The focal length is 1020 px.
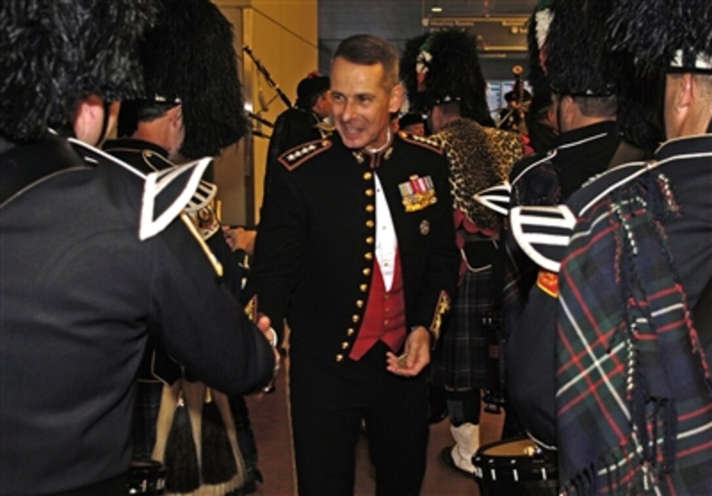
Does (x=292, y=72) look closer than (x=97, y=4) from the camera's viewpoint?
No

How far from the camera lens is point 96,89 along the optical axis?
1704 mm

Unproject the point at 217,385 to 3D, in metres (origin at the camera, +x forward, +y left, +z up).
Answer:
(1.87, 0.26, -0.25)

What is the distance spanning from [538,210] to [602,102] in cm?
130

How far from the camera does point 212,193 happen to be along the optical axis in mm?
3199

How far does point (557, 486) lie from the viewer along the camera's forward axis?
264 cm

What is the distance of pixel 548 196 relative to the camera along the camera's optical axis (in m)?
2.95

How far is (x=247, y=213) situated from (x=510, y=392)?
294 inches

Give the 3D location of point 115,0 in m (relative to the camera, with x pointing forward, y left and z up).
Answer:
(1.68, 0.40, 0.41)

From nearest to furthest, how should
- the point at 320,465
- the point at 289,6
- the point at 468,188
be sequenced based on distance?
the point at 320,465 < the point at 468,188 < the point at 289,6

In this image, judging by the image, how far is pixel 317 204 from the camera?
9.89 feet

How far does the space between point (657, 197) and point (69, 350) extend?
39.7 inches

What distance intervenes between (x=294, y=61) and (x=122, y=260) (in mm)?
10340

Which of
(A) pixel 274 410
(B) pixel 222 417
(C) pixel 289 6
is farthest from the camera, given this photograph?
(C) pixel 289 6

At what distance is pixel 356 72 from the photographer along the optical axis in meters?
3.05

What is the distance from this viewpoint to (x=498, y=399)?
15.8 feet

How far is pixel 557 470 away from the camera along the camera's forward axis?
265cm

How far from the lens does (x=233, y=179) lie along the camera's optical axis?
9055 mm

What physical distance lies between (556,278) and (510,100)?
6.78 meters

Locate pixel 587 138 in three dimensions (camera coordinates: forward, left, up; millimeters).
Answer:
(2975, -677, 322)

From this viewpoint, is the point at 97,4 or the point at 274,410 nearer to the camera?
the point at 97,4

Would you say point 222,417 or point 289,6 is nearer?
point 222,417

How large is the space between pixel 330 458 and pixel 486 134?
231cm
